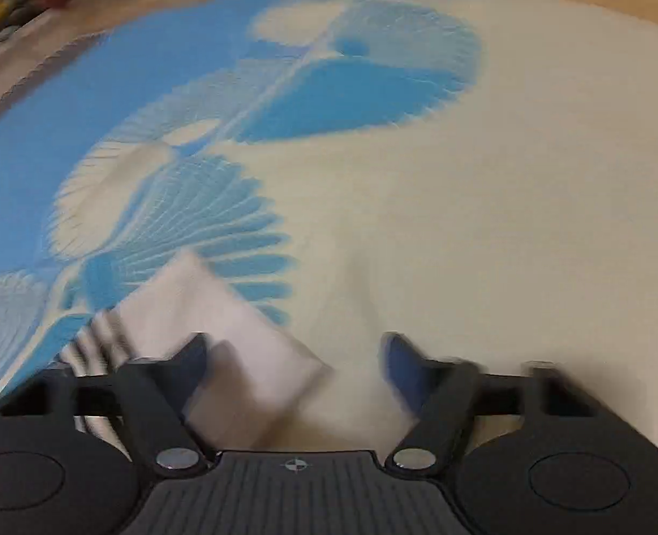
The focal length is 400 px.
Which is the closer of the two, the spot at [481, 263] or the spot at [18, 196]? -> The spot at [481, 263]
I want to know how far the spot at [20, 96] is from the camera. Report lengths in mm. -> ~712 millimeters
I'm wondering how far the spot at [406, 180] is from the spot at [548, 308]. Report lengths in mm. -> ~126 millimeters
